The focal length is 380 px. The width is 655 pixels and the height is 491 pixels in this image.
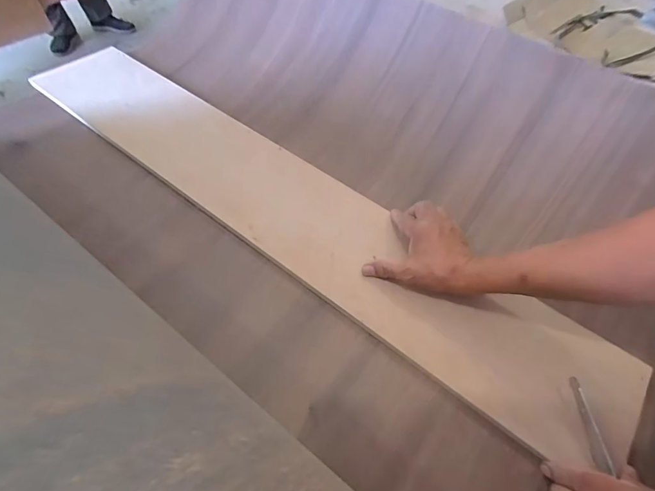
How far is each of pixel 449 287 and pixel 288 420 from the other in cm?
23.2

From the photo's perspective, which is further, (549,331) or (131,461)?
(549,331)

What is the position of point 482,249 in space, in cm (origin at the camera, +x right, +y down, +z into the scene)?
(22.7, 0.6, 54.4)

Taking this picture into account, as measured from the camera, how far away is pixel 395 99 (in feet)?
2.062

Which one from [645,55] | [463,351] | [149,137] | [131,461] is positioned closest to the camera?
[131,461]

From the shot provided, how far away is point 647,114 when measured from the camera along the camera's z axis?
1.648 feet

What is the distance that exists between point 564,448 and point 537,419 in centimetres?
3.4

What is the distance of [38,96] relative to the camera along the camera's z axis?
744mm

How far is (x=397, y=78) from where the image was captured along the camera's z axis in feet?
2.042

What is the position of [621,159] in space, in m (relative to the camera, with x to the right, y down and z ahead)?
(0.406, -0.119, 0.504)

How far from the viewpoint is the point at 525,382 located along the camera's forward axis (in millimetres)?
413

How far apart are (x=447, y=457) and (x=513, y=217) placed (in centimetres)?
33.2

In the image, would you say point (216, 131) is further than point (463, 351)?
Yes

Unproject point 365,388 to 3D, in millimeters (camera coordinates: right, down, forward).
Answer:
(44, 163, 433)

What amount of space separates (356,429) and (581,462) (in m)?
0.226

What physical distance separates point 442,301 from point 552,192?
234 millimetres

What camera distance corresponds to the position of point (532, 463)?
0.380 meters

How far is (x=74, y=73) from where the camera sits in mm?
778

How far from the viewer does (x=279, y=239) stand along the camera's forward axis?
0.532m

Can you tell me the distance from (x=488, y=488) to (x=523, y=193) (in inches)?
14.98

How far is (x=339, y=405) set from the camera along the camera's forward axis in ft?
1.391

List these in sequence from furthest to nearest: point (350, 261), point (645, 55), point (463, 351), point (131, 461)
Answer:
point (645, 55) > point (350, 261) > point (463, 351) > point (131, 461)
